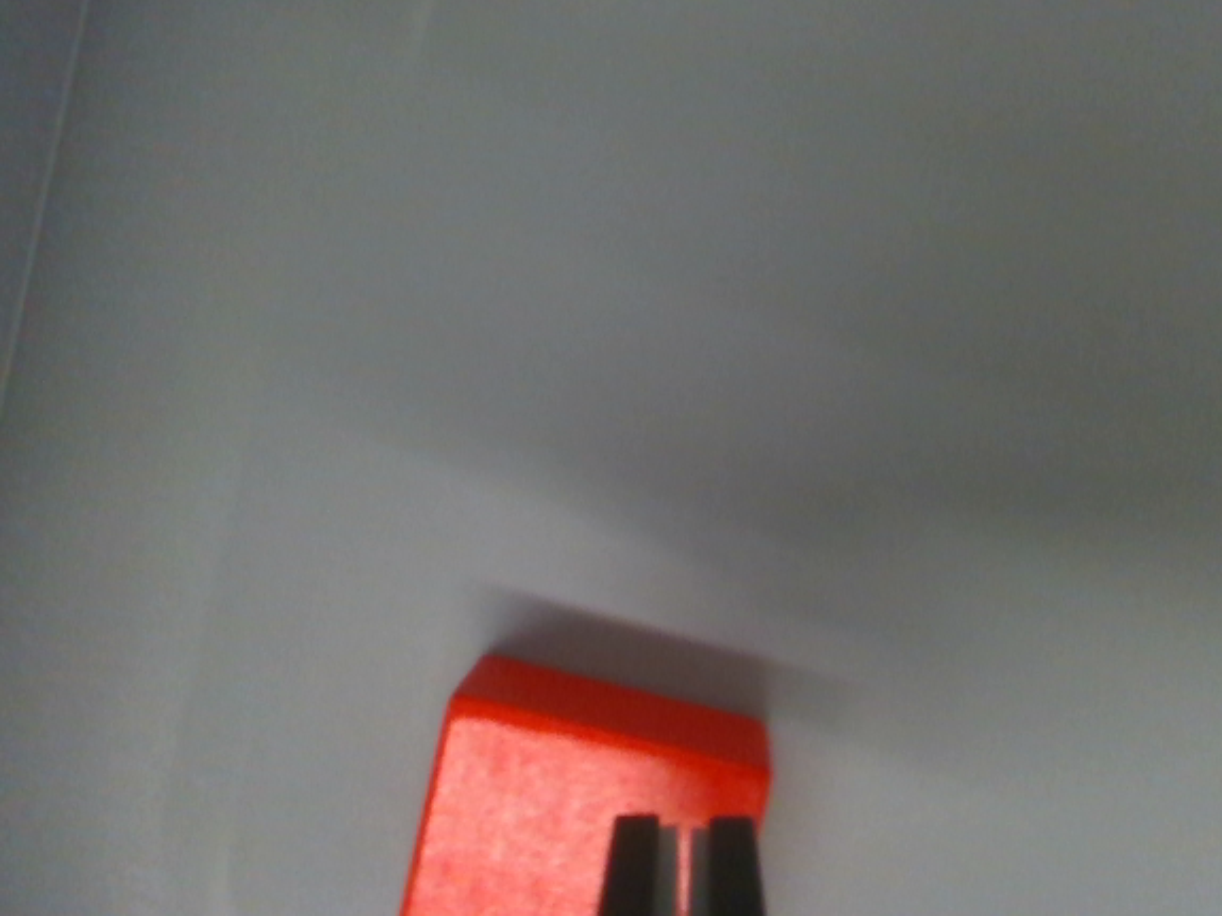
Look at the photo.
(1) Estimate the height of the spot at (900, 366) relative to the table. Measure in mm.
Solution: 0
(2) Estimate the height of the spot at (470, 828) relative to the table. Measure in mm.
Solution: 20
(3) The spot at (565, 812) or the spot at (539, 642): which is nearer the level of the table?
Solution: spot at (539, 642)
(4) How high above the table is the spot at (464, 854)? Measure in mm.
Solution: 20
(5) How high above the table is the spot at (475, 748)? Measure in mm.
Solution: 20
